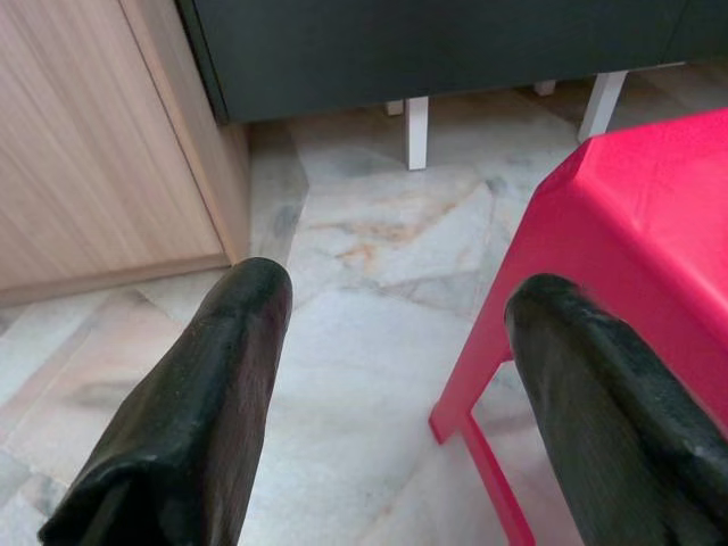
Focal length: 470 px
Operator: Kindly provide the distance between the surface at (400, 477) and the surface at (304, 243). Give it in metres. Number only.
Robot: 0.460
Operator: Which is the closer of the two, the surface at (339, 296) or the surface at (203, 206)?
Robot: surface at (203, 206)
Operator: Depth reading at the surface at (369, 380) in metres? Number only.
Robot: 0.691
